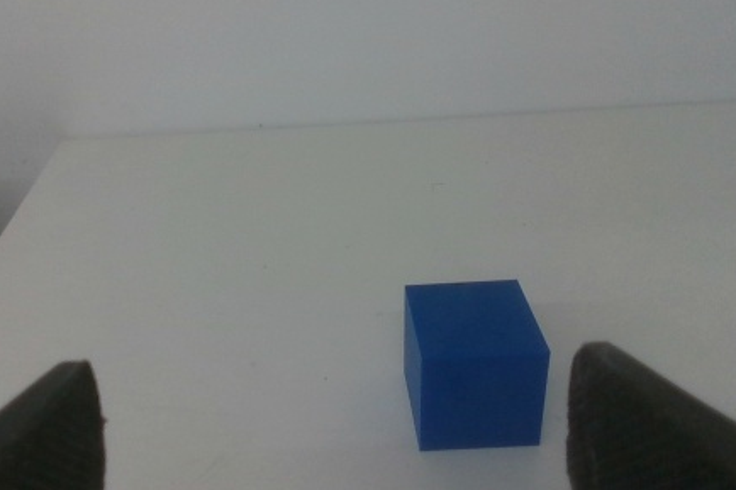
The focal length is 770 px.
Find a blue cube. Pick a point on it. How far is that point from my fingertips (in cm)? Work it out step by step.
Where the fingertips would meet: pixel (341, 411), depth ≈ 11.9 cm
Blue cube: pixel (473, 363), depth ≈ 29.4 cm
Forward = object depth - fingertip depth = 29.4 - 11.9 = 17.5 cm
Right of the fingertips ≈ 5.6 cm
Down from the fingertips ≈ 2.7 cm
Straight-line distance = sqrt(forward^2 + right^2 + down^2) = sqrt(17.5^2 + 5.6^2 + 2.7^2) = 18.6 cm
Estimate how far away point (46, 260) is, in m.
0.47
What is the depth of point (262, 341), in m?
0.39
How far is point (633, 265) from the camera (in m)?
0.43
